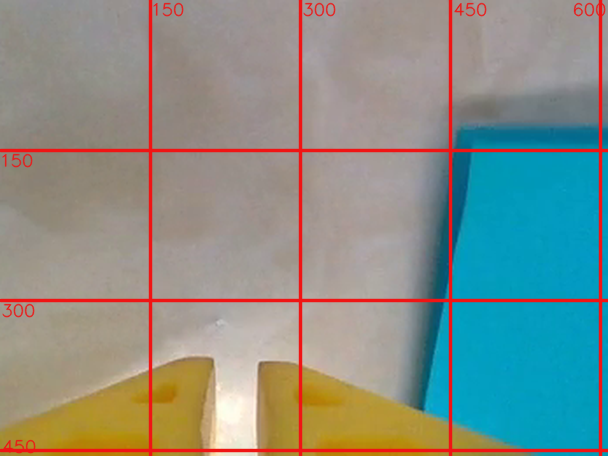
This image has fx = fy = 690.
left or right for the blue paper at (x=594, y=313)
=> Right.
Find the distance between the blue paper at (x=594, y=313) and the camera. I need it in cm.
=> 13.4 cm.
